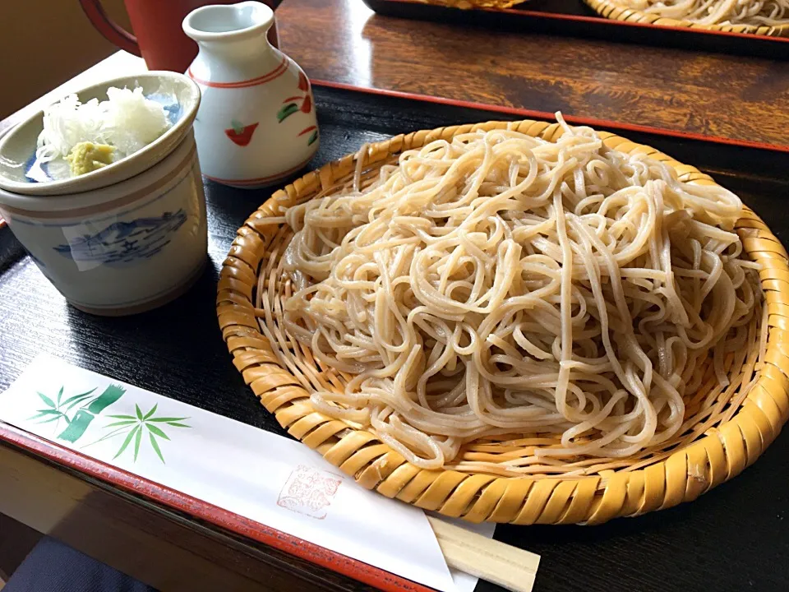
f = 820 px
The nearer to the camera, of pixel (225, 74) and pixel (583, 404), is pixel (583, 404).
Pixel (441, 243) lies at roughly 33.4 cm from the camera.
The range from the camera to the cold soba noodle at (513, 297) is 31.8 cm.
Pixel (426, 310) lies at roughly 32.3 cm from the camera.
The direct distance between pixel (225, 74) and the cold soba noodle at (513, 297) works out to 18.4 cm.
